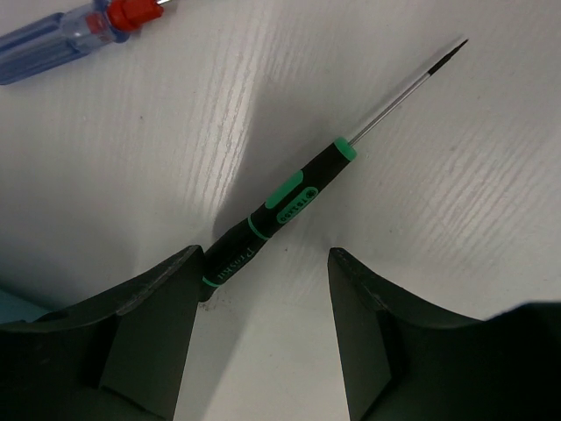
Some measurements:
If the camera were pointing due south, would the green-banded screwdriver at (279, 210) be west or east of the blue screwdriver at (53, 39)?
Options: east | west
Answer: west
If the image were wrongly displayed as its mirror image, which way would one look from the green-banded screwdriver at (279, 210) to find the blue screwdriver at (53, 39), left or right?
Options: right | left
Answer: right
